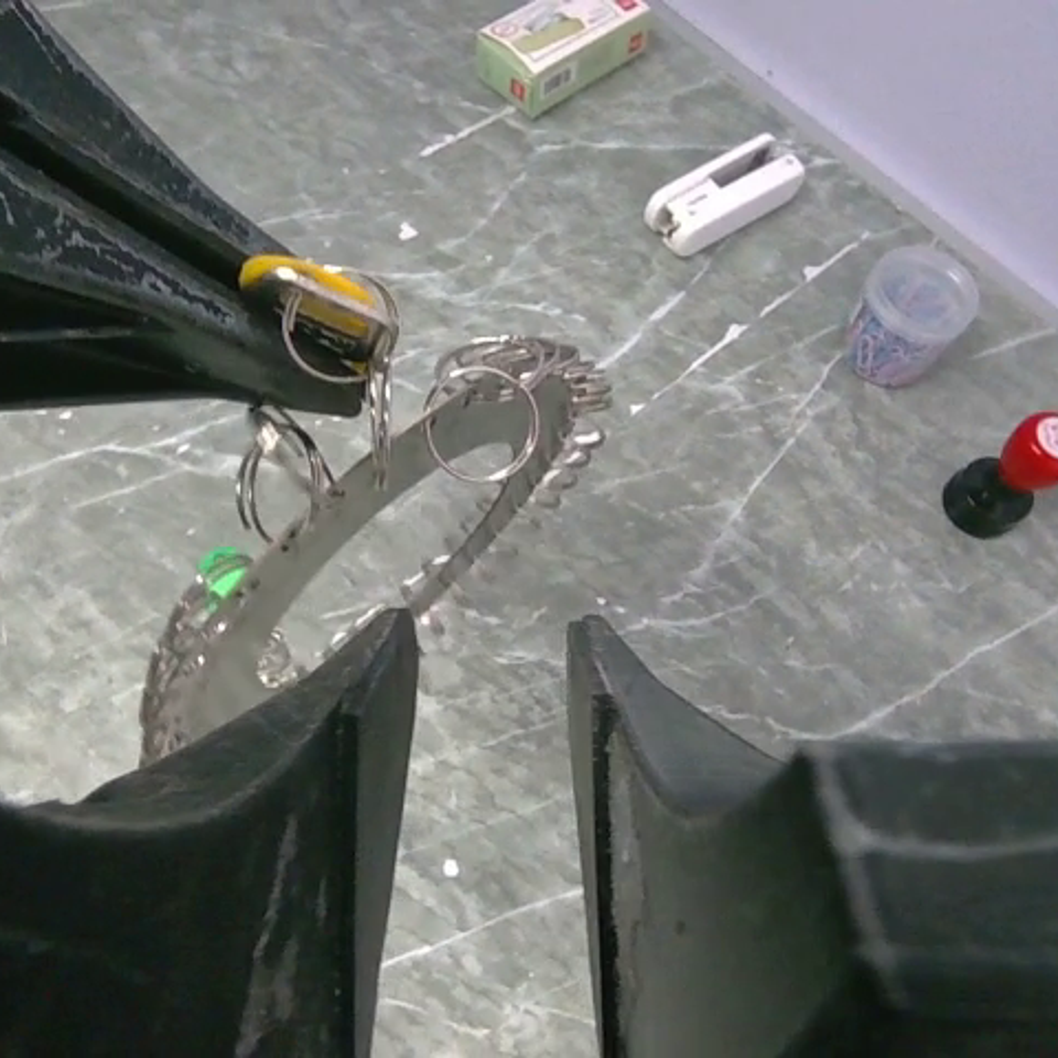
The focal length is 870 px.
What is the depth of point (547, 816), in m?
0.394
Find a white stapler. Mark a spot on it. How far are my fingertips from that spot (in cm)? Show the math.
Where the fingertips would meet: at (507, 621), depth ~ 14.9 cm
White stapler: at (737, 188), depth ~ 52.5 cm
Ahead = object depth - fingertip depth = 52.5 - 14.9 = 37.6 cm
Right of the fingertips ~ 13.2 cm
Down from the fingertips ~ -22.0 cm
Straight-line distance = sqrt(ahead**2 + right**2 + down**2) = sqrt(37.6**2 + 13.2**2 + (-22.0)**2) = 45.5 cm
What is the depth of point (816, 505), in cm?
47.1
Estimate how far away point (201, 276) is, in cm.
13.6
